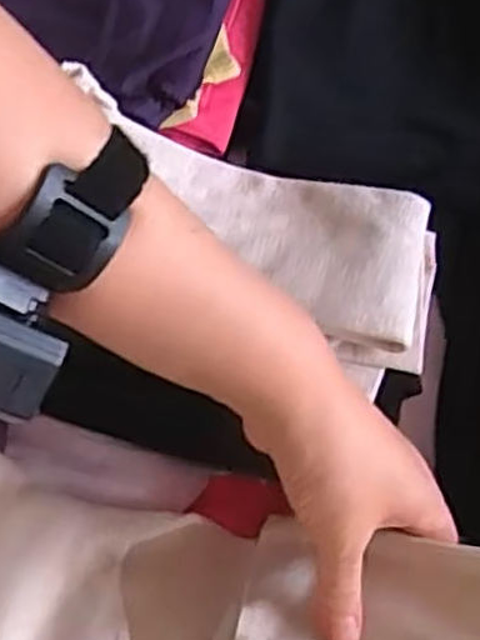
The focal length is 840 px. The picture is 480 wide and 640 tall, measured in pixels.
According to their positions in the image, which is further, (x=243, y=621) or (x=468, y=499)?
(x=468, y=499)

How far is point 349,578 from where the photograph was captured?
0.38m

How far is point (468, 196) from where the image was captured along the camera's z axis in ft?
1.80

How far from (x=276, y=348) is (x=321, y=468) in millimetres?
60

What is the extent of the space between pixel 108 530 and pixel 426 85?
1.179ft

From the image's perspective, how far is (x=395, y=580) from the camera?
1.305 feet

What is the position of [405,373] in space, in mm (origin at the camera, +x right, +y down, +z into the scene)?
(89, 27, 456)

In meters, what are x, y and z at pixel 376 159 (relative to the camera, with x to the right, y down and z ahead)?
(0.093, -0.110, 0.559)

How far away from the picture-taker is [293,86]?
1.916 ft

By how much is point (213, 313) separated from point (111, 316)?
36 millimetres

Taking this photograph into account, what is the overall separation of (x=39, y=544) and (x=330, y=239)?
0.725 ft

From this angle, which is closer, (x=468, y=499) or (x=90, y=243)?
(x=90, y=243)

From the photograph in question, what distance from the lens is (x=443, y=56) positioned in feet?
1.92

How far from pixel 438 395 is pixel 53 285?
31.5 cm

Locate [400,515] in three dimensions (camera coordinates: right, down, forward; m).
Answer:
(0.070, 0.084, 0.375)

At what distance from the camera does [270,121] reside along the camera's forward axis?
56.4 centimetres

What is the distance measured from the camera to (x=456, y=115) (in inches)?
22.04

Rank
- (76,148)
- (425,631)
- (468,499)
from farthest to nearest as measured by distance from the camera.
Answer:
1. (468,499)
2. (425,631)
3. (76,148)

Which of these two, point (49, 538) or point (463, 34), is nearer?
point (49, 538)

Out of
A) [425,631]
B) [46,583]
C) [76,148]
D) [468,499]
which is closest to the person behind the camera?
[76,148]

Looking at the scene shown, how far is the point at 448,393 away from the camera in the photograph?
529 millimetres

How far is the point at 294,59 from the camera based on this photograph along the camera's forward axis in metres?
0.60

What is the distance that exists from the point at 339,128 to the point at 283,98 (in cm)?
4.4
